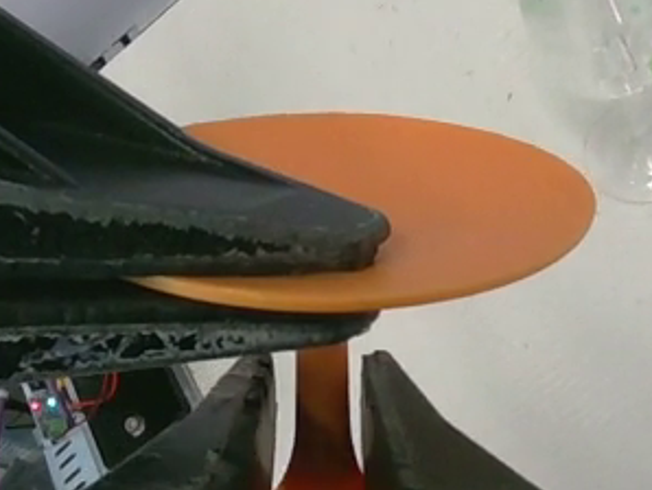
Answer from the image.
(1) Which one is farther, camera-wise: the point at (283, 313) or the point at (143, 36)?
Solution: the point at (143, 36)
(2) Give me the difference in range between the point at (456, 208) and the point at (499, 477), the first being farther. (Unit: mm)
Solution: ~30 millimeters
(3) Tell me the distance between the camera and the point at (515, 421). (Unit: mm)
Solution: ~453 millimeters
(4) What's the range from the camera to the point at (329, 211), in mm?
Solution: ~102 millimeters
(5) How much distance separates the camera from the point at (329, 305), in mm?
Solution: ~94 millimeters
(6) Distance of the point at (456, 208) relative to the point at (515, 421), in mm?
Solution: ~358 millimeters
